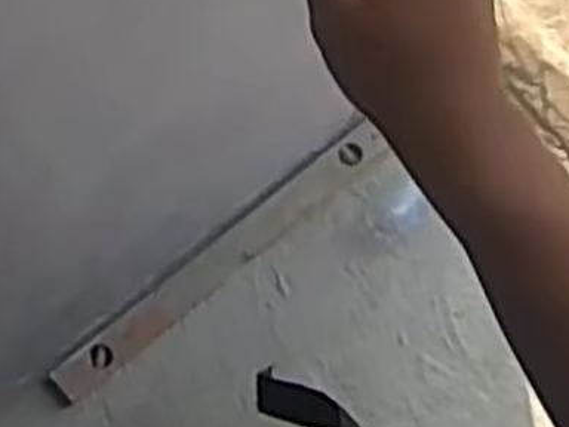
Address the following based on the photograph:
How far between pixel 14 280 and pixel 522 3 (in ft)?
3.111

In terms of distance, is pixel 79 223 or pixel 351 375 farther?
pixel 351 375

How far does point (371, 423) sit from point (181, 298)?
1.060ft

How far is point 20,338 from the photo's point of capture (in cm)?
149.5

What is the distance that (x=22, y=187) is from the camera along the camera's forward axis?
0.988m

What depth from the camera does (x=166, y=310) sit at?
162.9cm

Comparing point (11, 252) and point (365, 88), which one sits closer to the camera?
point (365, 88)

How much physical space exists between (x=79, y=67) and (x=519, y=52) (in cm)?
98.2

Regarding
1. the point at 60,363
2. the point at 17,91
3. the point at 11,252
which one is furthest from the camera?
the point at 60,363

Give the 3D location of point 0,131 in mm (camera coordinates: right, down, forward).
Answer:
(-218, -63, 879)

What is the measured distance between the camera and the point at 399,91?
49.3 cm

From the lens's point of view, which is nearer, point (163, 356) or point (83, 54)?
point (83, 54)

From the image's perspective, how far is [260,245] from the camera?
1674 mm

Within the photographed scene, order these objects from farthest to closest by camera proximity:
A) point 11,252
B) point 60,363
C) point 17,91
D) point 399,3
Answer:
point 60,363 → point 11,252 → point 17,91 → point 399,3

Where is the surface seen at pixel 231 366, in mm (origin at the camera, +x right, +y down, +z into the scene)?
(-75, 219, 1634)

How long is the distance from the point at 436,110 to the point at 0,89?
431 mm

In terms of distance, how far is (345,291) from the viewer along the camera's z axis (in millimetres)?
1667

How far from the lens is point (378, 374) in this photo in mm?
1651

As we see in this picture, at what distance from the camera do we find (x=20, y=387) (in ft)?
5.158

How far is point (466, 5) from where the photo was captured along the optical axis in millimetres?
476

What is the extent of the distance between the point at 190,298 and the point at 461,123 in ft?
3.853

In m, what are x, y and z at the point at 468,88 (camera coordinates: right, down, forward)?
(0.077, -0.052, 0.489)

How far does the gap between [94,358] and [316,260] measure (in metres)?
0.349
